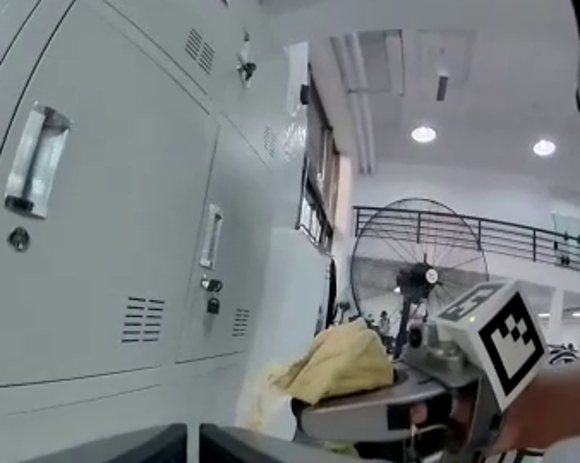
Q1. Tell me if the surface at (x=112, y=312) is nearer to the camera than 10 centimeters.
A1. No

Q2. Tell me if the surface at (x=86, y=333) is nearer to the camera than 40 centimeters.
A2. Yes

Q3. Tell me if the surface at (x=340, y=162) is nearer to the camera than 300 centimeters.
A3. No

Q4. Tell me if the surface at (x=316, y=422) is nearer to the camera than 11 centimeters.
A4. No

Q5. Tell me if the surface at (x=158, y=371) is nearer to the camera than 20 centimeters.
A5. No

